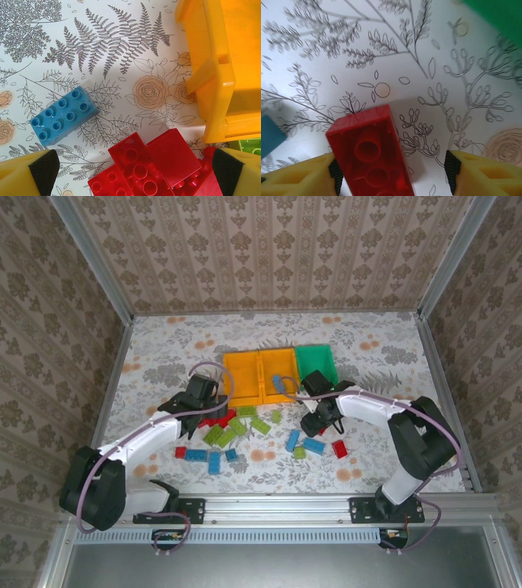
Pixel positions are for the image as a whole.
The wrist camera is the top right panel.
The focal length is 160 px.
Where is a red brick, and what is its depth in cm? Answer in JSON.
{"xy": [367, 153], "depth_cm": 8.1}
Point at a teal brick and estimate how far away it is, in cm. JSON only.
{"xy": [269, 135], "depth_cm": 8.9}
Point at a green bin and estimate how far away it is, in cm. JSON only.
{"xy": [501, 16], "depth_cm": 8.5}
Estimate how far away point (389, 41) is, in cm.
8.6
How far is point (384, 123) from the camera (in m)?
0.080
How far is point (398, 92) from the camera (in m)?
0.094
